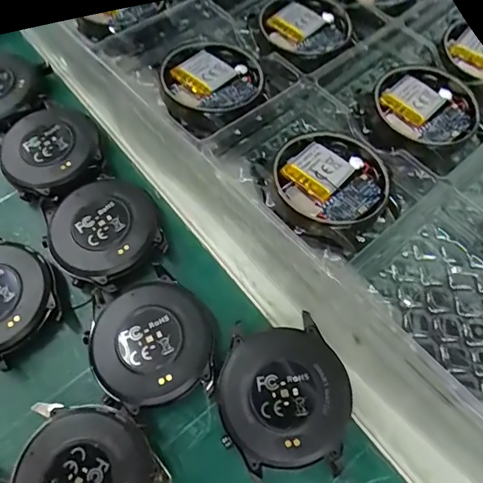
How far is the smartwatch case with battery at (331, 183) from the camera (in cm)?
17.2
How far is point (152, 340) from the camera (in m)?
0.158
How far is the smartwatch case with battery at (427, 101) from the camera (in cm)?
19.3
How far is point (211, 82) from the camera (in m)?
0.193
